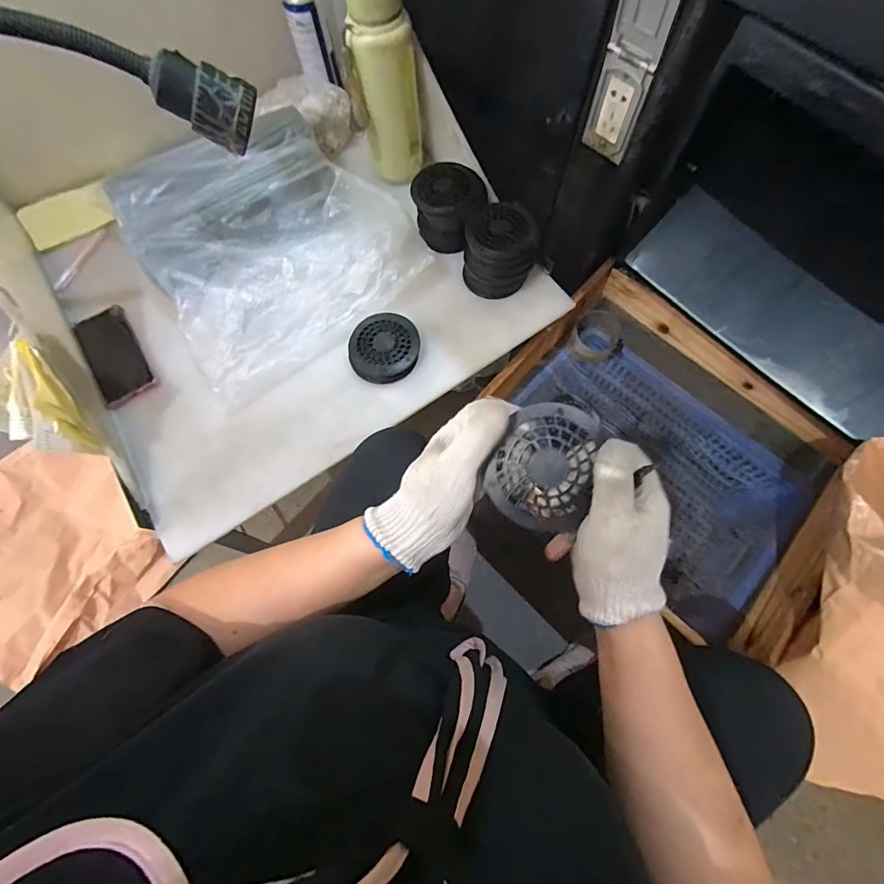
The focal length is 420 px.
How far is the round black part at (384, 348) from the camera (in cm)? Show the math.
Opposite edges: (347, 347), (420, 347)
Actual size ≈ 10.9 cm
Size in the image = 420 - 347 = 73 px
Distance from the camera = focal length * actual size / size in the image = 420 * 10.9 / 73 = 62.7 cm
